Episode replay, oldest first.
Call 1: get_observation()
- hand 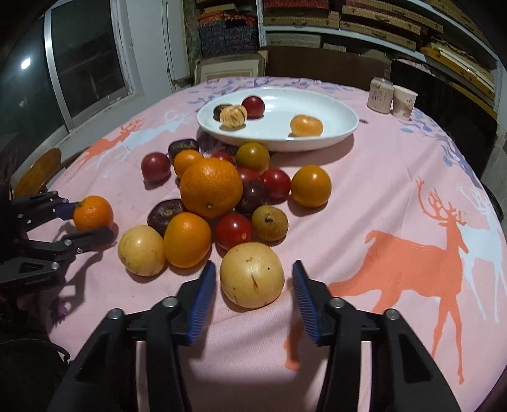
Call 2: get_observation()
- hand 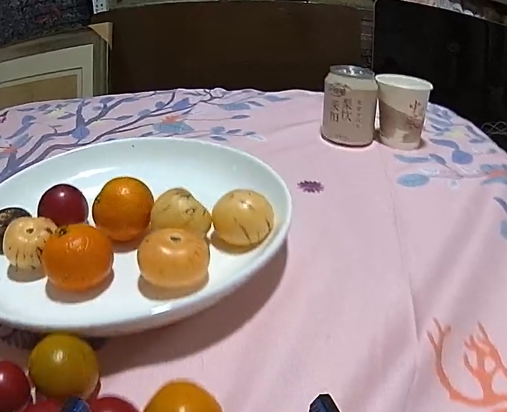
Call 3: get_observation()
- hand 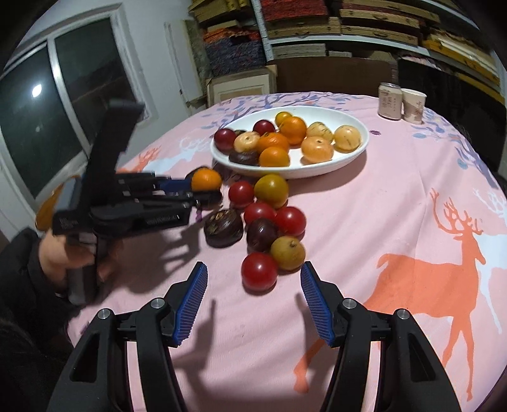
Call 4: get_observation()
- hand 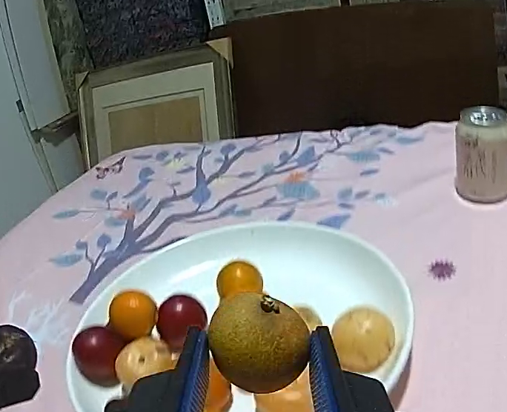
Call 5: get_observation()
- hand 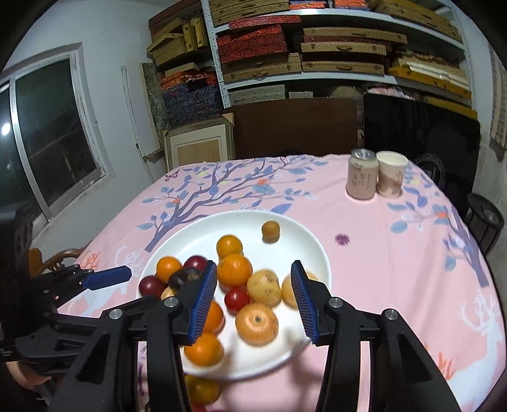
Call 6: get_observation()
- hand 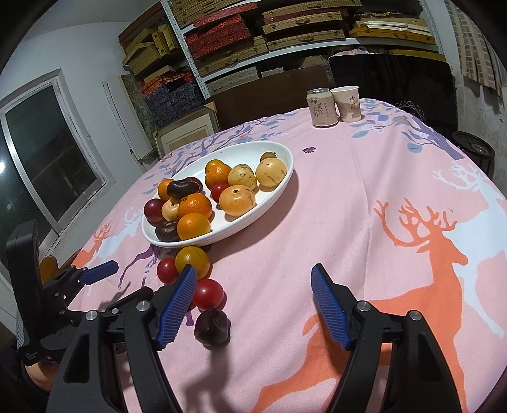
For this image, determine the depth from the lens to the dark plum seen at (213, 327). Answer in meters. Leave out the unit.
0.128

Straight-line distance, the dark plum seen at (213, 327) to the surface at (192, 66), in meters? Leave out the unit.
1.598

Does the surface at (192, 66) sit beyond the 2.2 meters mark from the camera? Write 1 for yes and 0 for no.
0

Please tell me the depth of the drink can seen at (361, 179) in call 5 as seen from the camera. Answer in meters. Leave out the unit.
0.334

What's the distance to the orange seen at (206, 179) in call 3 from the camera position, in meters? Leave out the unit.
0.217

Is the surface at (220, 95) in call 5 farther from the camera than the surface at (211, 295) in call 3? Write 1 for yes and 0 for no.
1

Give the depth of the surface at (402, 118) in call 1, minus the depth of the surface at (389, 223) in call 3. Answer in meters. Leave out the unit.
0.191

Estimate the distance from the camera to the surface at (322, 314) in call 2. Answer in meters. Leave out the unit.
0.250

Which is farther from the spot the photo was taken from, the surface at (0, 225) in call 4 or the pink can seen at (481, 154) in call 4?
surface at (0, 225) in call 4

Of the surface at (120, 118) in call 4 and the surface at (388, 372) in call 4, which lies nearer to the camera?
surface at (388, 372) in call 4

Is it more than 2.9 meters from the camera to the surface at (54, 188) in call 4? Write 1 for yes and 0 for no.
0

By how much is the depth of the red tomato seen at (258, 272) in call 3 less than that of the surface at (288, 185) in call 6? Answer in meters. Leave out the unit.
0.134

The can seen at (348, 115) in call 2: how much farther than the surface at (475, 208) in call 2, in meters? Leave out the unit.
0.125

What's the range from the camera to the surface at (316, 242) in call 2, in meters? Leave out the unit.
0.320

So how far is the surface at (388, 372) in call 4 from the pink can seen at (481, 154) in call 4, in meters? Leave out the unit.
0.278

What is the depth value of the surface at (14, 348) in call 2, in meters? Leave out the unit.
0.213

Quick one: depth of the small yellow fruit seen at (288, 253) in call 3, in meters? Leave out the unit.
0.147

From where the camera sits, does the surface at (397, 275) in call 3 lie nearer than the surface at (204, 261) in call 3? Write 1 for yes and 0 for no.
1

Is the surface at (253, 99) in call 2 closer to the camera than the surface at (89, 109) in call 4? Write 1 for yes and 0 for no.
1

